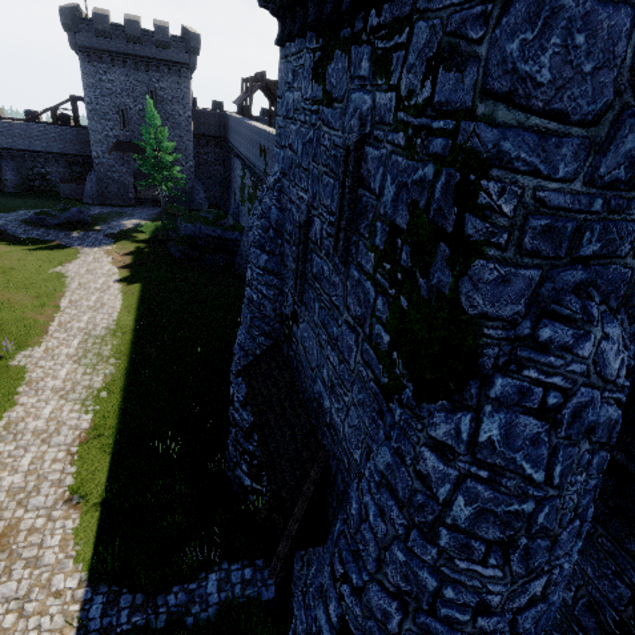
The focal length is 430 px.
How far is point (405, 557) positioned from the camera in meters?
4.74

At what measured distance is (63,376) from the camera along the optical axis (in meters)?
19.2

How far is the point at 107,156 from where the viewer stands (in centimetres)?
4745

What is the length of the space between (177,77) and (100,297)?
30.1 metres

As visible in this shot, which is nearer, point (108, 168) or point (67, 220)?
point (67, 220)

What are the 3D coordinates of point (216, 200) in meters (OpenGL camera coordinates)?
(-12.29, 14.32, -54.87)

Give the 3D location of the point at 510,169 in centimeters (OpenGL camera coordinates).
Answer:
(156, 118, -339)

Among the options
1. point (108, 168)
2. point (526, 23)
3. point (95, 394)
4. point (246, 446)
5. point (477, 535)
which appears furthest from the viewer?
point (108, 168)

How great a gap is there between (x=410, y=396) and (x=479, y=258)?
6.01 feet

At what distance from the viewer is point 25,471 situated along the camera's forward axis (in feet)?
46.6

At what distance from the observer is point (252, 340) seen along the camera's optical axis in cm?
1274

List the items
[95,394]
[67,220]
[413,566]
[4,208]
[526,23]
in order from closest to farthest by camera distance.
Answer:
[526,23]
[413,566]
[95,394]
[67,220]
[4,208]

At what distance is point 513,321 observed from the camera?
3.88m

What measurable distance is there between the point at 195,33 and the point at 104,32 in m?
8.02

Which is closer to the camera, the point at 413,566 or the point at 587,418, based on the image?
the point at 587,418

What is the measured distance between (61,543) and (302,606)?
8.34 meters

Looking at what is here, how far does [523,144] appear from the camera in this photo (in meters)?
3.27

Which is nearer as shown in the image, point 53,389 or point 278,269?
point 278,269

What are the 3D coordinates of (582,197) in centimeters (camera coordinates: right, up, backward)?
(223, 100, -348)

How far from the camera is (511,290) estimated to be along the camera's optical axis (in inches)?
147

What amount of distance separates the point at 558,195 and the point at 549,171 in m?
0.23

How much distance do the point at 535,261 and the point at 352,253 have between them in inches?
127

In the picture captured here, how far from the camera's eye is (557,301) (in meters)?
3.89
